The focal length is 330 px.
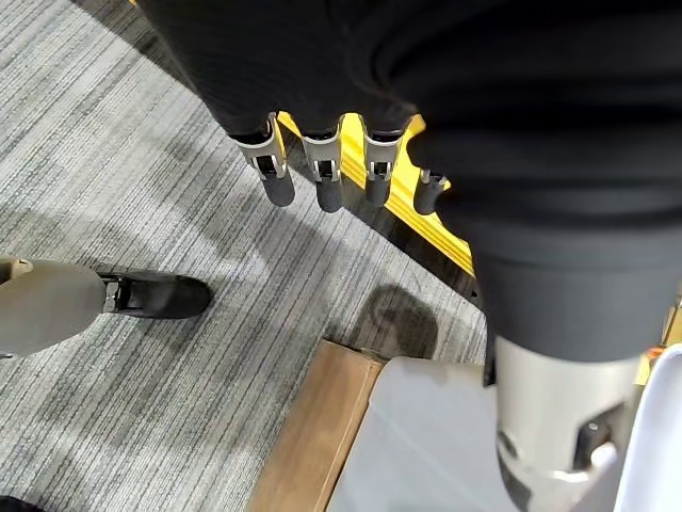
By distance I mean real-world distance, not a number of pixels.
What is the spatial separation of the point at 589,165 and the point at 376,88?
4.2 cm

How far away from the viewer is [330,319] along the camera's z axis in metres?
0.596

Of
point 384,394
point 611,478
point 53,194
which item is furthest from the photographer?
point 53,194

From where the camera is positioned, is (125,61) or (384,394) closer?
(384,394)

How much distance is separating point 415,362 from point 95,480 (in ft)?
1.510

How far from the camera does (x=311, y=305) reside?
1.905 feet

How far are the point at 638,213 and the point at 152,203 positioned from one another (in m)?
0.568

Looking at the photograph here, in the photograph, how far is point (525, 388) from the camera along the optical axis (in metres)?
0.070

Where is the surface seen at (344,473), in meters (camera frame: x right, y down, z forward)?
(-0.005, 0.223, 0.377)

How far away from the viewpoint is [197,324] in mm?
505

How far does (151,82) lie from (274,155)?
52.3 centimetres

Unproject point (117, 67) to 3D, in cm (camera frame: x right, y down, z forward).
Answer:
(-35.1, -31.6, 50.3)

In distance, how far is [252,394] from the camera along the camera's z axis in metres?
0.531

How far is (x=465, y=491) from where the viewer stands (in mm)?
248

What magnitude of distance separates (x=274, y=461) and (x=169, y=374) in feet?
0.673

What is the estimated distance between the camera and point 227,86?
0.080 metres

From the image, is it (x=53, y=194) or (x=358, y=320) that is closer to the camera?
(x=53, y=194)

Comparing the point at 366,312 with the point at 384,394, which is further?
the point at 366,312

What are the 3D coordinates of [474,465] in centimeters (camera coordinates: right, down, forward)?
(9.5, 14.3, 25.1)

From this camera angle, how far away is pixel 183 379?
49.4 centimetres

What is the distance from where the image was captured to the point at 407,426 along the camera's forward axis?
33.0cm

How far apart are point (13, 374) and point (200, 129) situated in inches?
16.60

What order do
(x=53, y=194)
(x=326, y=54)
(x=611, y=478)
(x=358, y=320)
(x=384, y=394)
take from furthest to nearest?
(x=358, y=320)
(x=53, y=194)
(x=384, y=394)
(x=611, y=478)
(x=326, y=54)
